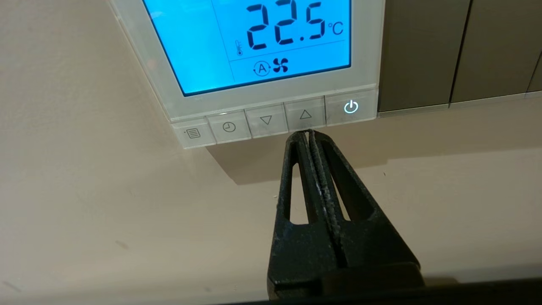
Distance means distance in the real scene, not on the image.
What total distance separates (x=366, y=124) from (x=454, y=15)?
56mm

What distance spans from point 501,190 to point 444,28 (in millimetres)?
131

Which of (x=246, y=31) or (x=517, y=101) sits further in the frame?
(x=517, y=101)

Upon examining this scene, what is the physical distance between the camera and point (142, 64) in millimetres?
95

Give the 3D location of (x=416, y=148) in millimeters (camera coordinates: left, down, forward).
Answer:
(-76, -3, 144)

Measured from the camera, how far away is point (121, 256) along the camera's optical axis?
0.21 metres

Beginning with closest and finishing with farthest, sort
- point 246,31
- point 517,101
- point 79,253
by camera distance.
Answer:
1. point 246,31
2. point 517,101
3. point 79,253

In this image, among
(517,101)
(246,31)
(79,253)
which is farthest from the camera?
(79,253)

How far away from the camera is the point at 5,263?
0.684 feet

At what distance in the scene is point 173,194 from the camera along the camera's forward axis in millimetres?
162

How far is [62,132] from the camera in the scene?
132 millimetres

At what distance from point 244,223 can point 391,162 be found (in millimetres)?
99

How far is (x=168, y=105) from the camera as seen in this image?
0.346 ft

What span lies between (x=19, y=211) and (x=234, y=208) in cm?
13.5

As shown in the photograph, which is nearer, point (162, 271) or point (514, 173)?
point (514, 173)

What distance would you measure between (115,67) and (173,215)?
0.10 metres

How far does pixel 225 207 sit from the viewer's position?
17.1 cm

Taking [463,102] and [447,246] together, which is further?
[447,246]

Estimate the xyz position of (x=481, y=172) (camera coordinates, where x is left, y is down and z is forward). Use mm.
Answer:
(-121, 11, 157)

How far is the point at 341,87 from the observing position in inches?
4.01

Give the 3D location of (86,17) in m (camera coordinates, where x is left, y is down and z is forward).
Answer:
(0.069, -0.051, 0.099)

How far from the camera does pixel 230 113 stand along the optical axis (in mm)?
108

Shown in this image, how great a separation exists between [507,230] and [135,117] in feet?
0.83
